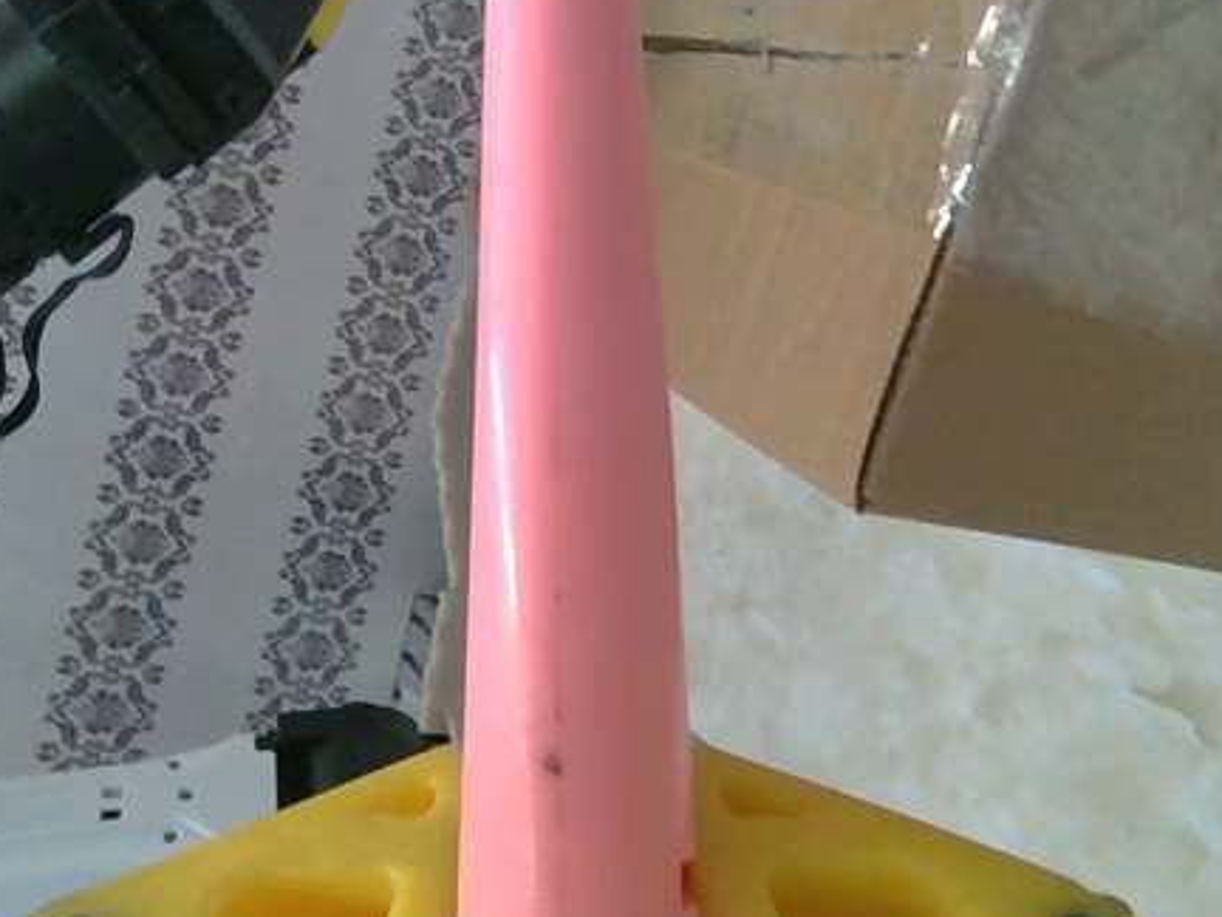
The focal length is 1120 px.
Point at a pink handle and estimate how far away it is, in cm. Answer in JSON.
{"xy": [575, 841], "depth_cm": 5.9}
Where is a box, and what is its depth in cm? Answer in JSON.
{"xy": [1059, 1], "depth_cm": 14.8}
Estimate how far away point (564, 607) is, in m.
0.063
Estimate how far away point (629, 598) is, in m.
0.063
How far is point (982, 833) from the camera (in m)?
0.329
